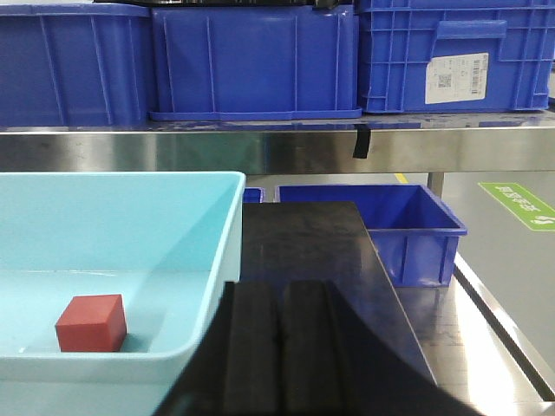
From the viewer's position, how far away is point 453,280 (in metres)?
1.136

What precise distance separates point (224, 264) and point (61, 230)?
0.221m

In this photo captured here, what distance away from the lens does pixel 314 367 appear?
0.079 metres

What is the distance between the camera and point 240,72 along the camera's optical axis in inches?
27.16

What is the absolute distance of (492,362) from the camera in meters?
0.859

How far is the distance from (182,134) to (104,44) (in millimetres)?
172

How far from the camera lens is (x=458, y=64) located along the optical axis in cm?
70.2

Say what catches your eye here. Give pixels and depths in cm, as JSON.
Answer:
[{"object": "teal tub", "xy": [227, 250], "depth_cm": 27.6}]

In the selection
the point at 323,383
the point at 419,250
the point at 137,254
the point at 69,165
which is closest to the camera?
the point at 323,383

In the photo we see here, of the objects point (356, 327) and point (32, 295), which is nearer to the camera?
point (356, 327)

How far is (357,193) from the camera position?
1224 millimetres

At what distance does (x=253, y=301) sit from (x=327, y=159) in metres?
0.458

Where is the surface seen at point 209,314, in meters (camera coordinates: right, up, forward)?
(-0.033, -0.059, 0.211)

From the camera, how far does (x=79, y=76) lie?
0.588 m

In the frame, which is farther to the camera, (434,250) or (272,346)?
(434,250)

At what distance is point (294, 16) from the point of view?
671 millimetres

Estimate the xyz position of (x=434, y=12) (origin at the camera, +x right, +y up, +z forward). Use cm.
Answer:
(24.1, 27.9, 66.6)

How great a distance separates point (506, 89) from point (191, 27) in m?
0.520
